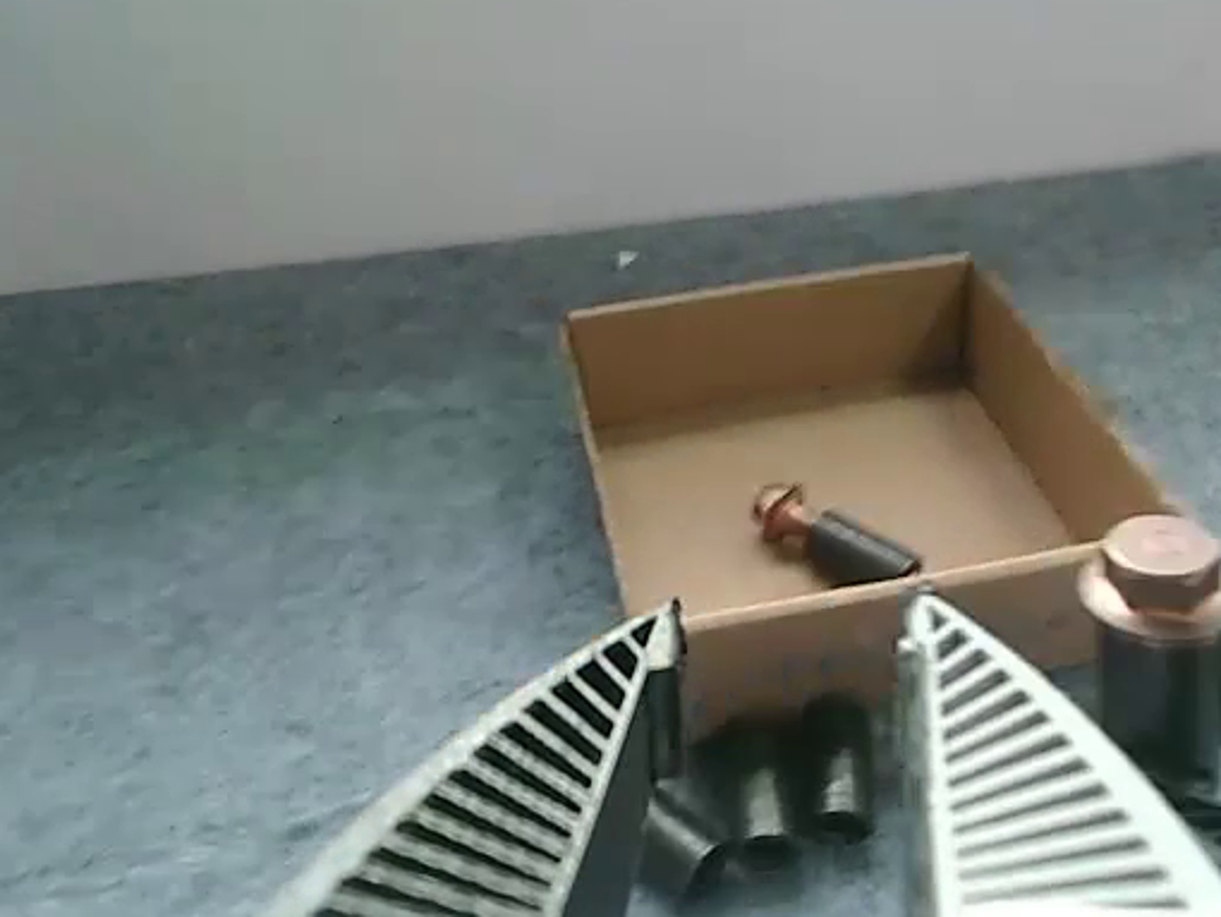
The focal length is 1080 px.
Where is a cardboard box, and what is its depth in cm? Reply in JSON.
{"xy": [891, 389], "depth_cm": 41.8}
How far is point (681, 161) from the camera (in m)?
0.51
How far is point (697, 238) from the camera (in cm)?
51.0
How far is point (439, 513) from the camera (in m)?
0.37
